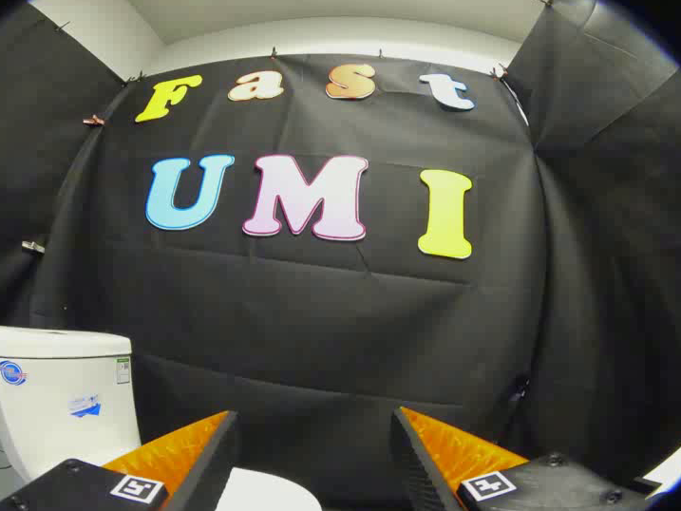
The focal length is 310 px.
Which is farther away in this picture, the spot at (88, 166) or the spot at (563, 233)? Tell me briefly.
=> The spot at (88, 166) is more distant.
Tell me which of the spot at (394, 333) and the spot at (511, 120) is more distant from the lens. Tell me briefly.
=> The spot at (511, 120) is more distant.
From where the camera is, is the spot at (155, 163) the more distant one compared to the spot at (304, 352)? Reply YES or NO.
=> YES
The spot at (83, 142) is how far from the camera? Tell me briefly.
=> Looks like 103.4 cm.
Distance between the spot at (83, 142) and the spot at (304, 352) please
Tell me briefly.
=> About 152.1 cm apart.
